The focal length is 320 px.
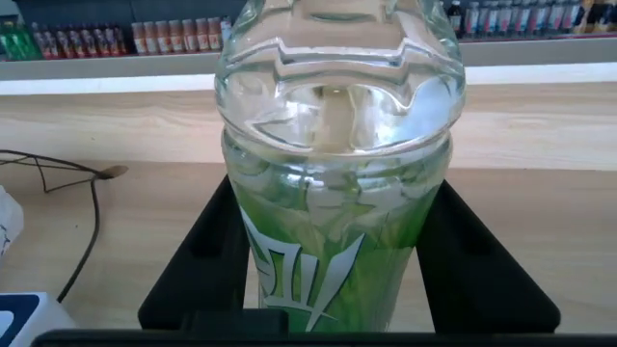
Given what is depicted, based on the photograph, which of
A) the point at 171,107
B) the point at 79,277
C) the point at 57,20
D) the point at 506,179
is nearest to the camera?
the point at 79,277

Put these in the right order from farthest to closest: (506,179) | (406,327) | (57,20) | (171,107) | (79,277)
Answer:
(57,20) > (171,107) > (506,179) > (79,277) > (406,327)

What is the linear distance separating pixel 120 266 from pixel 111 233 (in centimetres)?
6.6

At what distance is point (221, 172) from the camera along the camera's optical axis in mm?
500

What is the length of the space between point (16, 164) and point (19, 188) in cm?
9.6

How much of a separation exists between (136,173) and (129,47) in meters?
1.752

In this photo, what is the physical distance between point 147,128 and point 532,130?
0.582 meters

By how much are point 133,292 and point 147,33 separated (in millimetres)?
1861

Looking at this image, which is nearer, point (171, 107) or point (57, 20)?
point (171, 107)

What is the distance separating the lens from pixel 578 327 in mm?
245

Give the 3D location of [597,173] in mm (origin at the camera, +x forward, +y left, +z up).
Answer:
(410, -382, -5)

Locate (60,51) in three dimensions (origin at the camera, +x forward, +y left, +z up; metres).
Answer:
(1.767, 1.389, 0.672)

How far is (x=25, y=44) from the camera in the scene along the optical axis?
169.6 centimetres

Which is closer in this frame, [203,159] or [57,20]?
[203,159]

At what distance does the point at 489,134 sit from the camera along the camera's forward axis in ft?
1.401

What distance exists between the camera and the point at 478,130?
42.7 cm

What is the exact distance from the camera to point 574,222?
341 mm

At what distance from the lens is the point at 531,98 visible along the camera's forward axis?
39.3 cm

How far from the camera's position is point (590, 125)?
1.304 feet

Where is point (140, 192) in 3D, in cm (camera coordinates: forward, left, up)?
(46.3, 24.5, -3.2)

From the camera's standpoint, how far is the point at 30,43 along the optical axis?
1.724 meters

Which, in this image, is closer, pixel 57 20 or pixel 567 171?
pixel 567 171

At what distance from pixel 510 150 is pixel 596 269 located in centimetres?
18.8
